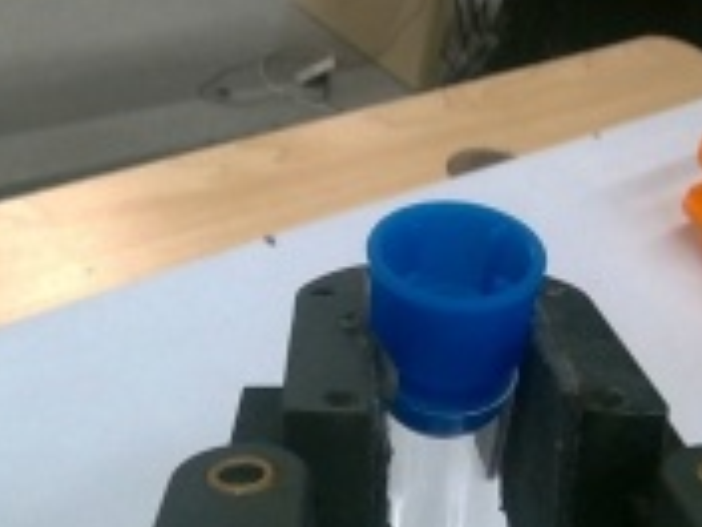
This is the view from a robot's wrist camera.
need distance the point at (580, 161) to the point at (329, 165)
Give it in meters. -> 0.125 m
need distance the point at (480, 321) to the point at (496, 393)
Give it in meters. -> 0.011 m
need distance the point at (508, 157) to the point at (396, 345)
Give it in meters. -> 0.391 m
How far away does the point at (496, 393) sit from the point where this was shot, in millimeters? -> 94 mm
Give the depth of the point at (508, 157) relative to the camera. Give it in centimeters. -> 46.9 cm
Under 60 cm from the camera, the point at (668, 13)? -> no
